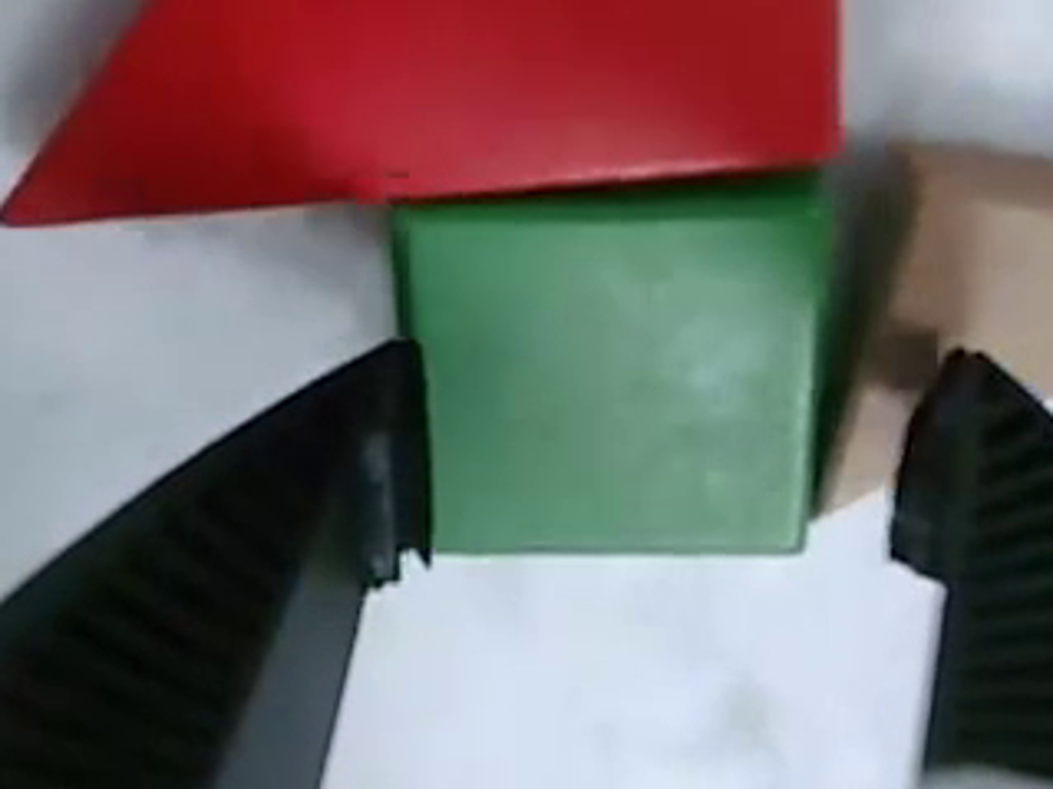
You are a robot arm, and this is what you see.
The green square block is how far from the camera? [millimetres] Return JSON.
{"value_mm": 125}

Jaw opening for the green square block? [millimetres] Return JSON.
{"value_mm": 34}

